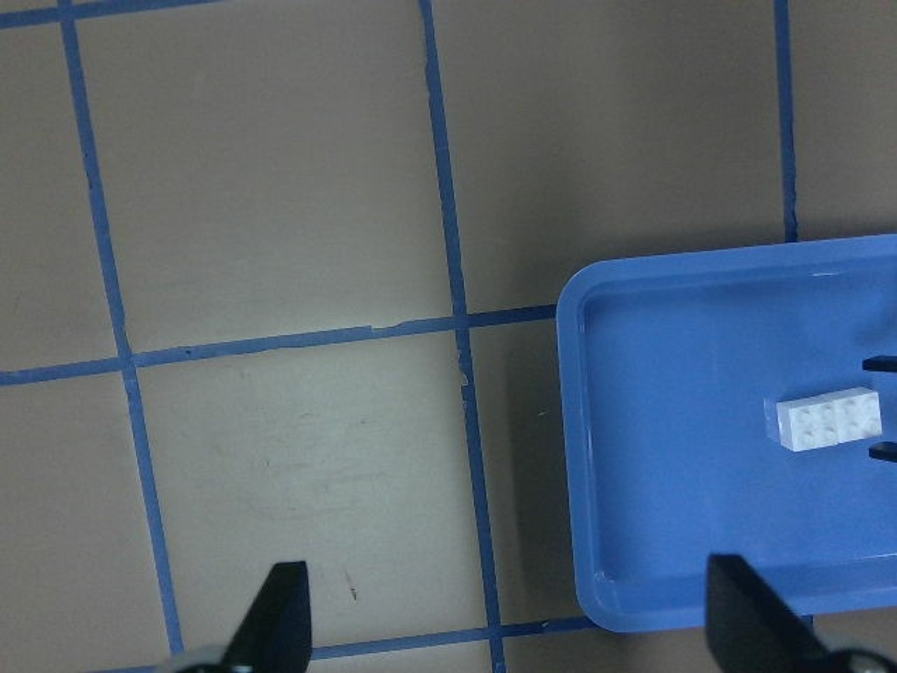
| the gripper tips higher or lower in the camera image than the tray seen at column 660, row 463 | lower |
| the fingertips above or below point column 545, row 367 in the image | below |
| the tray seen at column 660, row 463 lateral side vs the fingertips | right |
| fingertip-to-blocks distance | 0.393 meters |
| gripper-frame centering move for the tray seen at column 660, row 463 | right 0.139 meters, then down 0.070 meters |
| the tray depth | 0.480 meters |
